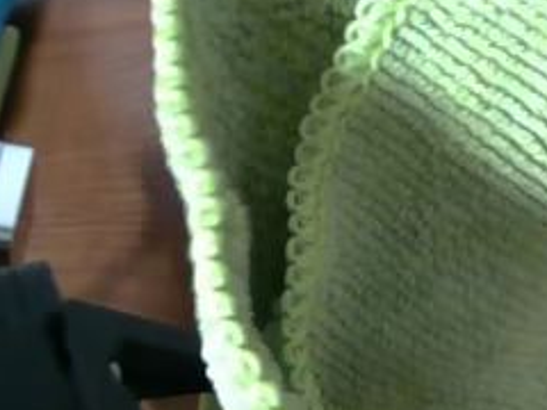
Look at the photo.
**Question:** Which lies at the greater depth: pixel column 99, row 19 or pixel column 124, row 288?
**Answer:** pixel column 99, row 19

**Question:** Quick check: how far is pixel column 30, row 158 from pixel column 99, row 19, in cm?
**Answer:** 15.5 cm

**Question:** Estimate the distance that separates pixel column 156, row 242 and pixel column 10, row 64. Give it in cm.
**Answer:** 15.6 cm

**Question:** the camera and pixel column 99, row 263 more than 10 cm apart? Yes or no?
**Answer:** yes

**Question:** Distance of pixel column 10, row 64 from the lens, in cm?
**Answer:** 38.8 cm

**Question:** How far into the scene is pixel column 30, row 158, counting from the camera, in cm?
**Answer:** 22.8 cm

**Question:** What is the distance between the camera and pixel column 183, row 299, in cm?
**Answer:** 27.8 cm

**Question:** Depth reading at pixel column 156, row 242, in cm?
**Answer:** 29.5 cm

